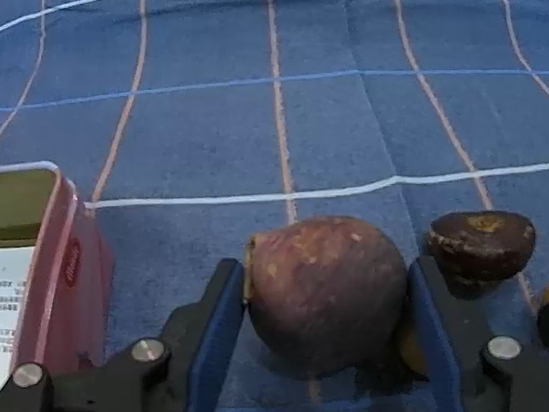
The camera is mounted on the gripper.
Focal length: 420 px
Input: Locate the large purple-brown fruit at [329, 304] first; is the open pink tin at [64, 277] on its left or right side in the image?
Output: left
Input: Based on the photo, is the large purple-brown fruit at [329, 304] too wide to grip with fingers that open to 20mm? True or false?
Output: true
